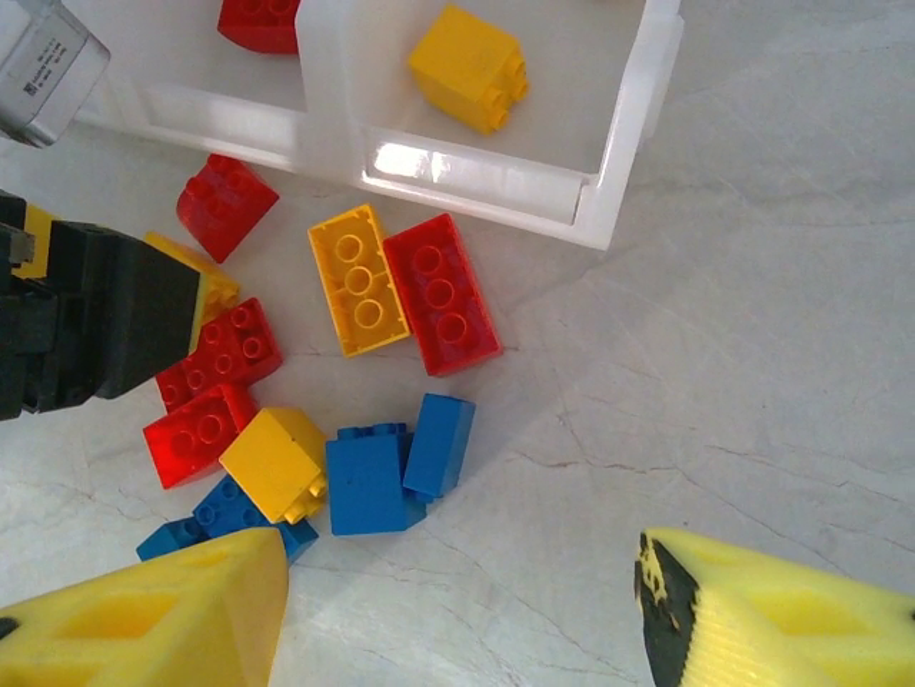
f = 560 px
[request] Taking x as the pixel column, increasing rightward, which object would argmax over x return: the yellow lego at (x=468, y=70) or the yellow brick at (x=275, y=458)?
[reply] The yellow lego.
[request] After rotating the frame by 180°, which direction from the yellow lego at (x=468, y=70), left or right, would you look to find the yellow brick at (x=275, y=458)?
[reply] Right.
